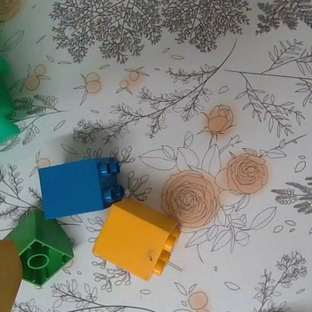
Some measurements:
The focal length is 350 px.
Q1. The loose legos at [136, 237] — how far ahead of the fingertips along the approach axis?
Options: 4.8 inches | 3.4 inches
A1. 3.4 inches

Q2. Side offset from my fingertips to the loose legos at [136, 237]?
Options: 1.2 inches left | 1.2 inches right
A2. 1.2 inches left

